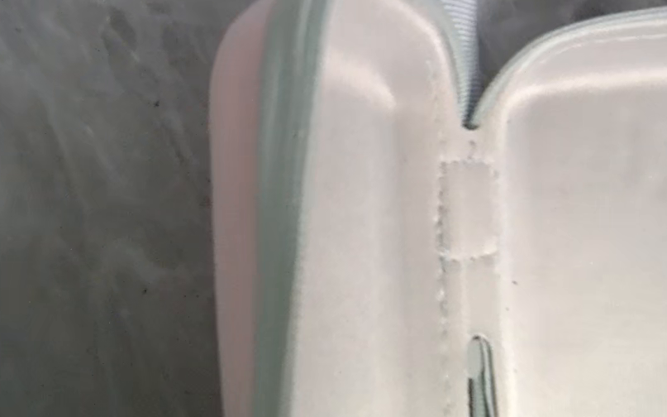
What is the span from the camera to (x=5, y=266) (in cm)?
9.5

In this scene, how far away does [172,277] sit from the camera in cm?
10.9

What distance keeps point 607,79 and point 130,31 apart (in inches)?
4.13

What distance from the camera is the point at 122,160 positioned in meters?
0.104

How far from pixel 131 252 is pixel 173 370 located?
2.4 centimetres

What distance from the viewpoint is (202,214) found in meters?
0.111

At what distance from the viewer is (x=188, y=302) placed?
0.111 m

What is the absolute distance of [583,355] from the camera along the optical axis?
134 mm

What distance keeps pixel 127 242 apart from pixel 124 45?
0.036 m

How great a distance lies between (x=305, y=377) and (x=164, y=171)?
4.6cm

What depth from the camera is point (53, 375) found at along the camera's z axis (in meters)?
0.100

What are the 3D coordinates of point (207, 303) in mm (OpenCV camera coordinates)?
(-27, 18, 113)

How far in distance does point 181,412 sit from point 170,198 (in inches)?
1.60

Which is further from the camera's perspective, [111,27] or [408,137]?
[408,137]

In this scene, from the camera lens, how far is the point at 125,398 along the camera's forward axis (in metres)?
0.106

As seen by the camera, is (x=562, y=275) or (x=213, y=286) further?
(x=562, y=275)

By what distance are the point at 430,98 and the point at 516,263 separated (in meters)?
0.041

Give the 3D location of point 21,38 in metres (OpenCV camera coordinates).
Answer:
(-0.058, -0.029, 0.094)

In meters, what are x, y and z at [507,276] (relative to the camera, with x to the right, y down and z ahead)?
(0.038, 0.014, 0.133)

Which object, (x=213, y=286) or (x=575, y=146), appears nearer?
(x=213, y=286)

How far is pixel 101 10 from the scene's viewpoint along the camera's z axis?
100 millimetres
